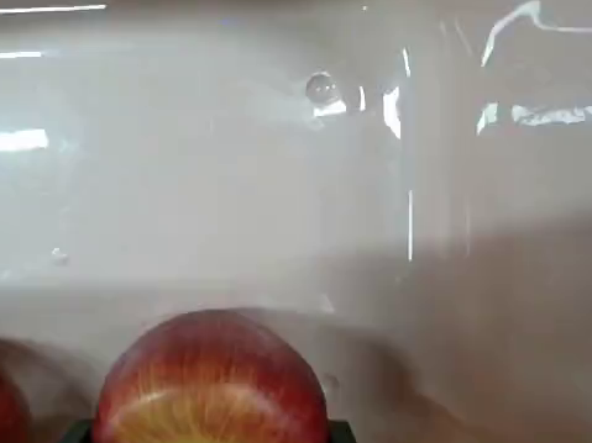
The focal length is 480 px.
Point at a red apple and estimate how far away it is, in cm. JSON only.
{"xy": [210, 427], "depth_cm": 12.1}
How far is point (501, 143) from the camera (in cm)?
17.7
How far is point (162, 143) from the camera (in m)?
0.179
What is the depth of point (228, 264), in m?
0.186
